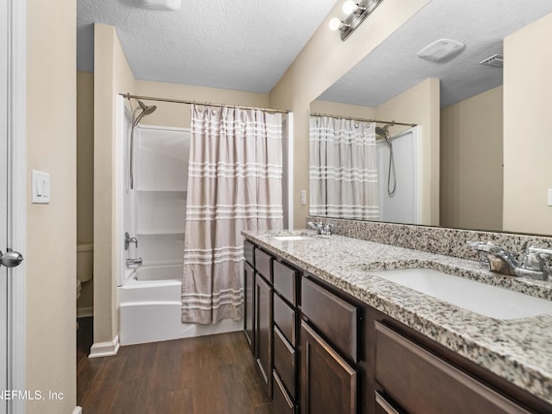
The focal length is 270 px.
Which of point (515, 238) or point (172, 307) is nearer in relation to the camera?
point (515, 238)

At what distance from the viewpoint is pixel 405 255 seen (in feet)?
3.60

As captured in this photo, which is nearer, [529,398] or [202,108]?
[529,398]

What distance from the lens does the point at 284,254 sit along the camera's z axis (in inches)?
45.4

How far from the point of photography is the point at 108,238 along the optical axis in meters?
1.98

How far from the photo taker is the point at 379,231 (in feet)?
4.89

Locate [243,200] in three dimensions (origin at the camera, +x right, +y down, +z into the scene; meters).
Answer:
(-0.29, -0.06, 2.33)

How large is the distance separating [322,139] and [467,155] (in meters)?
1.17

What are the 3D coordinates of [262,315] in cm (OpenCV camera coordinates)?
(-8, 64, 156)

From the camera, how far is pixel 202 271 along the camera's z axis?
7.35ft

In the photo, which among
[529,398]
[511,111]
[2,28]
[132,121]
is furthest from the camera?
[132,121]

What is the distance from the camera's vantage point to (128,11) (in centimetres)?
186

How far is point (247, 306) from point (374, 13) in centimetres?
206

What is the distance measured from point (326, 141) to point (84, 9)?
196 centimetres

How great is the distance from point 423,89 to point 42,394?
79.0 inches

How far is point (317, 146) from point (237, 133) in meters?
0.72

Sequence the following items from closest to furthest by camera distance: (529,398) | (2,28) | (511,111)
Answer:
(529,398), (2,28), (511,111)

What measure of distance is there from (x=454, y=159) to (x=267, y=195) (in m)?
1.54

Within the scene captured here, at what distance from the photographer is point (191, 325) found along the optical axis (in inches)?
86.4

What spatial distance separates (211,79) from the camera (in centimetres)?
289

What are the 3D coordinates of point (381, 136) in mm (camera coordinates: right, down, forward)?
(614, -413, 1571)

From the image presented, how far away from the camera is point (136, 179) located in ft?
9.31

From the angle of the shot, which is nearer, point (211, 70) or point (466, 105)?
point (466, 105)
